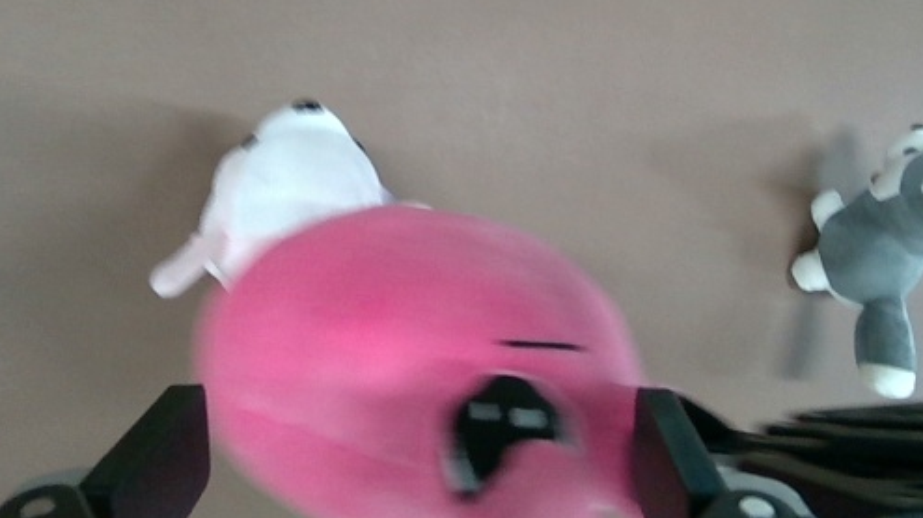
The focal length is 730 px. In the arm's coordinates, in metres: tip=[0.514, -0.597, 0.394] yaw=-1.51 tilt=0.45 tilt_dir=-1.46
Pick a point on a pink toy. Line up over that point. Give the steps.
Pink toy: pixel (416, 373)
Spot straight below the gripper: (421, 430)
Gap right in the image ≈ 0.000 m
Gap up in the image ≈ 0.012 m
Image right, in the arm's axes = (cos(yaw), sin(yaw)) = (cos(-1.51), sin(-1.51)) = (0.061, -0.998)
Image up, in the arm's axes = (-sin(yaw), cos(yaw)) = (0.998, 0.061)
Move = gap right * image right + gap up * image up = 0.000 * (0.061, -0.998) + 0.012 * (0.998, 0.061) = (0.012, 0.001) m
Target = tip + move = (0.514, -0.597) + (0.012, 0.001) = (0.526, -0.596) m
Length of the move = sqrt(0.012^2 + 0.001^2) = 0.012 m
Lined up to begin with (within 0.02 m)? 0.012 < 0.02, so yes
